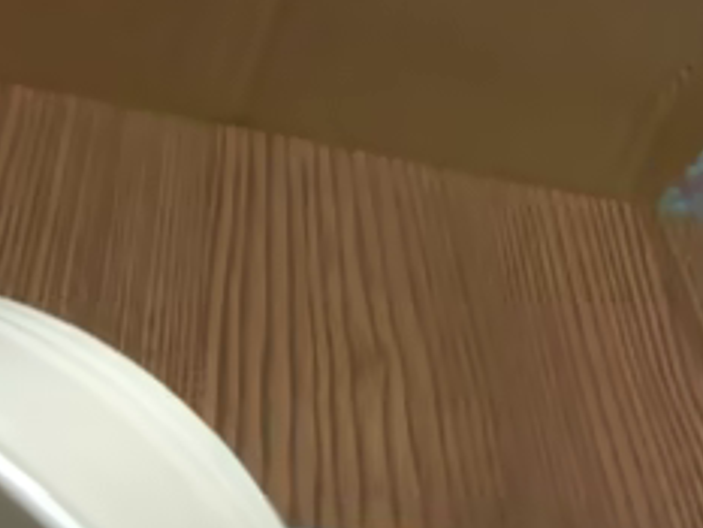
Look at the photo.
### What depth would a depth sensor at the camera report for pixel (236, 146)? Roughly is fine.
~42 cm

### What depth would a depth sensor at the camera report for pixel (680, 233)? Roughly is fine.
~48 cm

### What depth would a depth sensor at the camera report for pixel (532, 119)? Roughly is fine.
~44 cm

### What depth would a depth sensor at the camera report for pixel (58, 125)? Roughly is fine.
~40 cm

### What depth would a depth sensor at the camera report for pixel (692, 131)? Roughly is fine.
~46 cm

